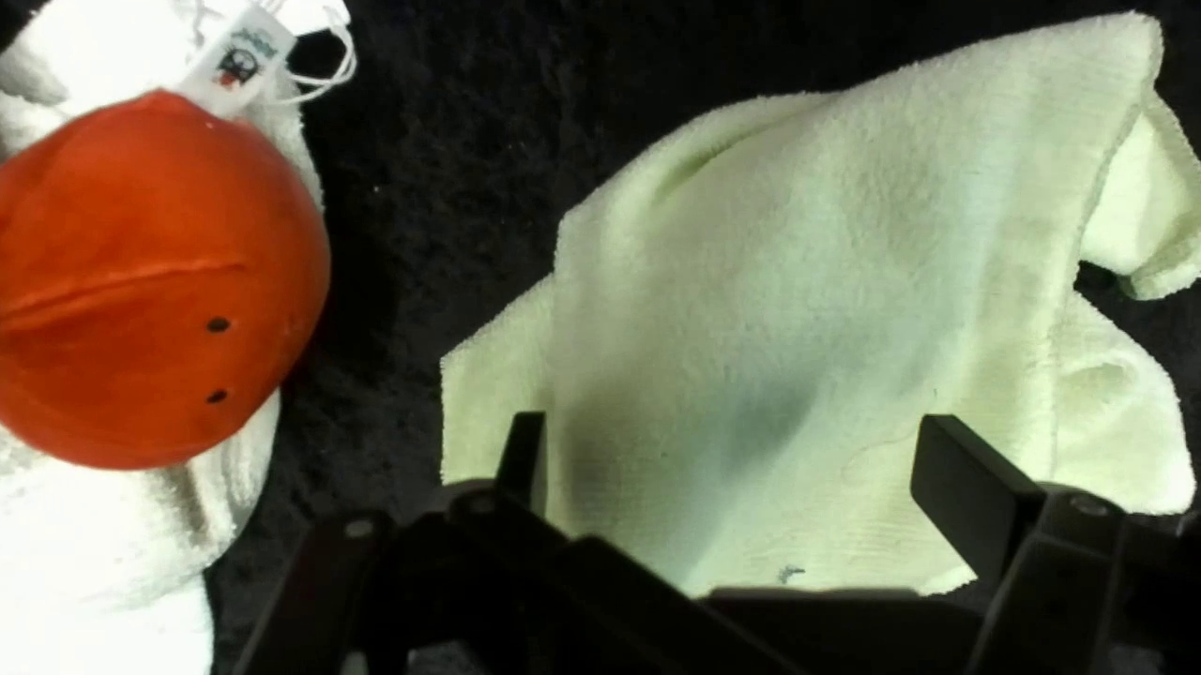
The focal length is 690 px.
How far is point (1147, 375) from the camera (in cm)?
20.6
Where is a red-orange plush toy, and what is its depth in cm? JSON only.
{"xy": [151, 282], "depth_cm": 12.8}
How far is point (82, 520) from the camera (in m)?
0.187
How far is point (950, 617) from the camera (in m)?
0.091
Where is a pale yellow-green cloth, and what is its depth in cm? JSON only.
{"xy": [826, 235], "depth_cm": 16.7}
